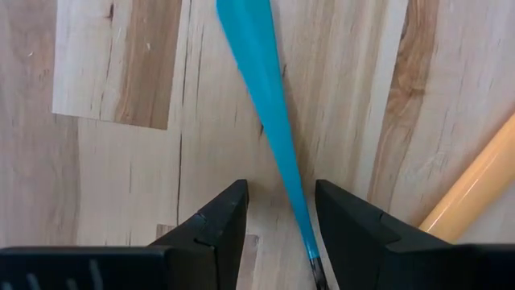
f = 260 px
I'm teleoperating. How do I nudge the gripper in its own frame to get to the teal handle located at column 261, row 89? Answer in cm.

left by 0.9, up by 4.2, forward by 0.3

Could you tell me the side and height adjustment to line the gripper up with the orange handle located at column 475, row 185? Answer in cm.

right by 8.0, up by 0.3

